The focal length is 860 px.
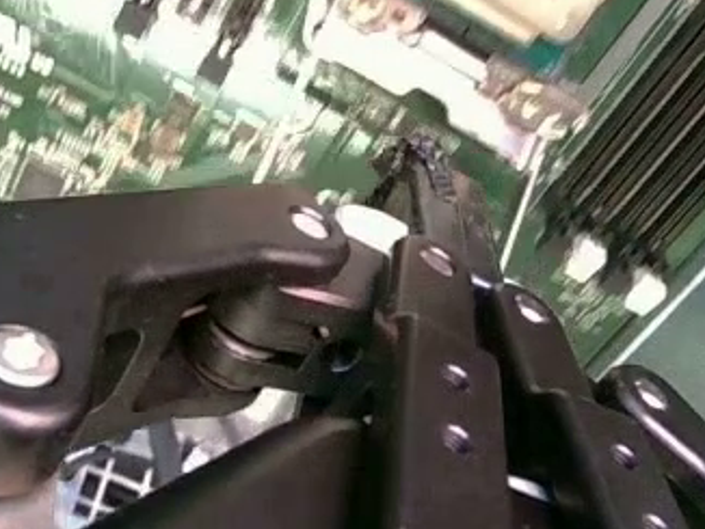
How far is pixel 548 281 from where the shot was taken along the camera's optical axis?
243mm

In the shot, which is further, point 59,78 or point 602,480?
point 59,78

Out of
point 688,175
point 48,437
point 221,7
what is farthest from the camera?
point 688,175

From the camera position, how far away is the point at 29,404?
0.226 feet

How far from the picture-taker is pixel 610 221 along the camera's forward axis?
0.227m

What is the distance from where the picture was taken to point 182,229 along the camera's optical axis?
103 millimetres

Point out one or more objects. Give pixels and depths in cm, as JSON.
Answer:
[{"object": "processor socket", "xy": [507, 85], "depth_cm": 20.8}]

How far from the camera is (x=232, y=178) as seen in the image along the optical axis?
228 mm

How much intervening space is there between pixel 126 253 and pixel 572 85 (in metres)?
0.148

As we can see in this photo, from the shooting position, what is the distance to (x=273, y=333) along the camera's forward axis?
11.6cm

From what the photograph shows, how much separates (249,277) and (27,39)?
5.22 inches

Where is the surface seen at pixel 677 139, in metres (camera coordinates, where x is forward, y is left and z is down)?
(0.218, -0.083, -0.032)

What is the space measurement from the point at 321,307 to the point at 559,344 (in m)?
0.038

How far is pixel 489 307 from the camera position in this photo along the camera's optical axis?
0.134 m

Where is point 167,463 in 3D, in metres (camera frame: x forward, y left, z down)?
(0.208, 0.045, 0.048)

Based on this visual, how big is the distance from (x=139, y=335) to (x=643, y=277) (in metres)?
0.161

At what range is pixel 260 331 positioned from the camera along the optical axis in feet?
0.378

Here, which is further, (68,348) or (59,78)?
(59,78)
